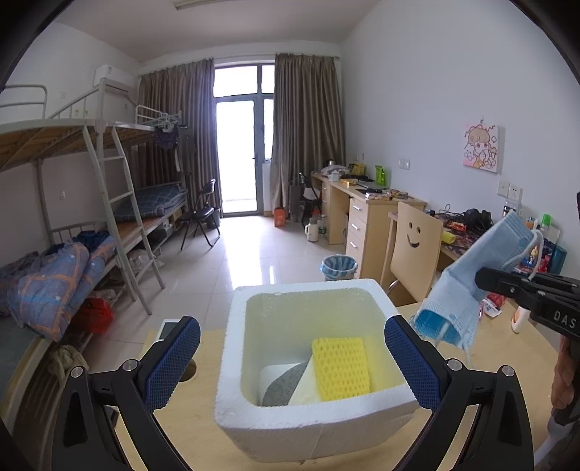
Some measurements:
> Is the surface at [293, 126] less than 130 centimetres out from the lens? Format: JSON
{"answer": false}
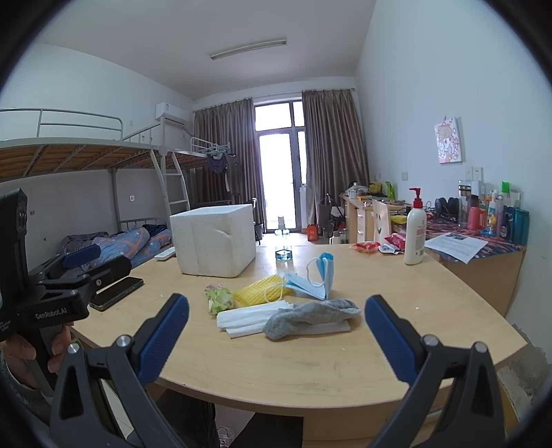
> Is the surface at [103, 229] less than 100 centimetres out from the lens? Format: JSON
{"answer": false}
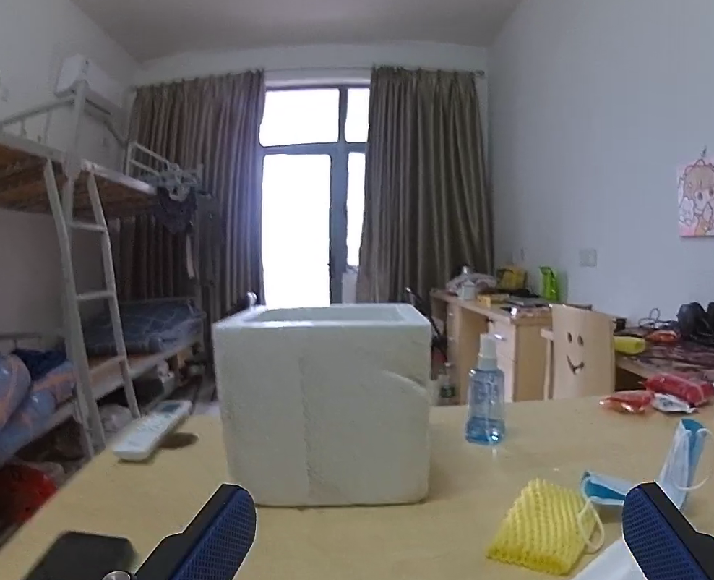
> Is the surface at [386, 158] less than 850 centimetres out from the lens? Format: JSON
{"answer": true}
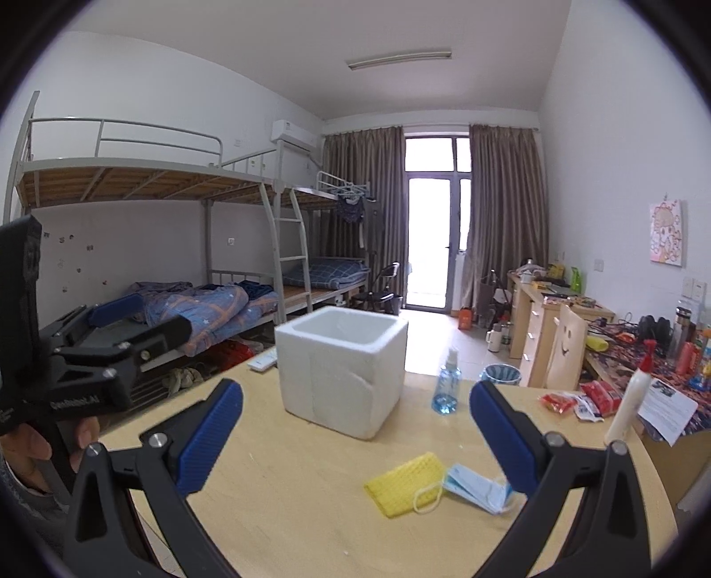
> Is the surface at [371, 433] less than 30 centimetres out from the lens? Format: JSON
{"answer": false}
